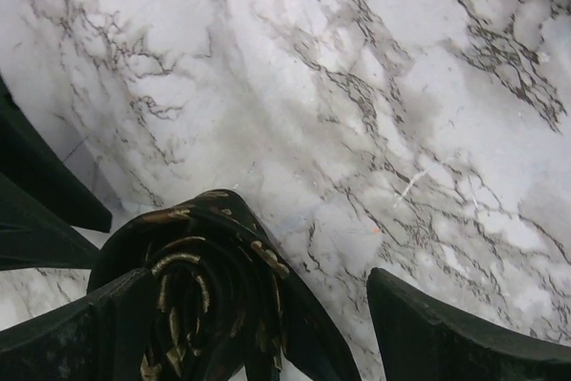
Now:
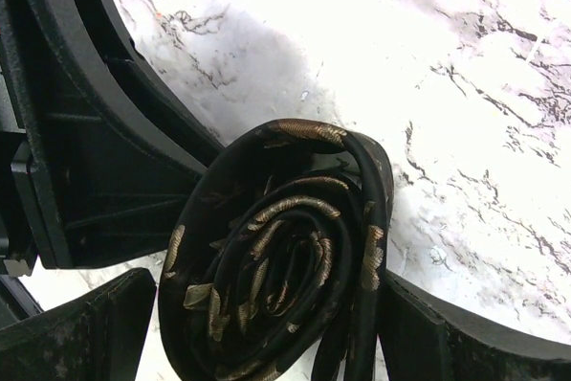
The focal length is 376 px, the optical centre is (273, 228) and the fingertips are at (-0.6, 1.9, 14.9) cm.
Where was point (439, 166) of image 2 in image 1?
[330, 261]
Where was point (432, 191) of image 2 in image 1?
[323, 280]
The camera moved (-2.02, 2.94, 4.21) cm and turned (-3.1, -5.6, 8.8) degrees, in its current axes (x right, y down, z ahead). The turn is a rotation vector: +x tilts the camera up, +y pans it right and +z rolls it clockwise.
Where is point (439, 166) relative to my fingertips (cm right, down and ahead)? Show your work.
In image 1: (330, 261)
Lens distortion: small
Without the rotation = (330, 261) rotated by (3.1, 5.6, -8.8) degrees = (371, 229)
Parallax in x = 371 - 439 = -68 px
Pixels from centre = 371 - 273 = 98 px
Depth = (focal length × move right - pixels from centre × move ahead) / parallax = (376 × (-2.02) - 98 × 4.21) / (-68) = (-759.52 - 412.58) / (-68) = -1172.1 / (-68) = 17.2 cm
Right of the camera = (x - centre x) × depth / focal length = (439 - 273) × 17.2 / 376 = 7.6 cm
Down from the camera = (y - centre y) × depth / focal length = (166 - 228) × 17.2 / 376 = -2.8 cm
From the fingertips = (right, down, depth) - fingertips = (7.6, -2.8, 17.2) - (-0.6, 1.9, 14.9) = (8.2, -4.7, 2.3) cm
Between the fingers? no
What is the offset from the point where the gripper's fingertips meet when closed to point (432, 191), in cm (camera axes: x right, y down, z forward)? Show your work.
In image 1: (323, 280)
Lens distortion: small
Without the rotation = (323, 280) rotated by (3.1, 5.6, -8.8) degrees = (366, 249)
Parallax in x = 366 - 432 = -66 px
Pixels from centre = 366 - 273 = 93 px
Depth = (focal length × move right - pixels from centre × move ahead) / parallax = (376 × (-2.02) - 93 × 4.21) / (-66) = (-759.52 - 391.53) / (-66) = -1151.05 / (-66) = 17.4 cm
Right of the camera = (x - centre x) × depth / focal length = (432 - 273) × 17.4 / 376 = 7.4 cm
Down from the camera = (y - centre y) × depth / focal length = (191 - 228) × 17.4 / 376 = -1.7 cm
From the fingertips = (right, down, depth) - fingertips = (7.4, -1.7, 17.4) - (-0.6, 1.9, 14.9) = (8.0, -3.6, 2.5) cm
Between the fingers? no
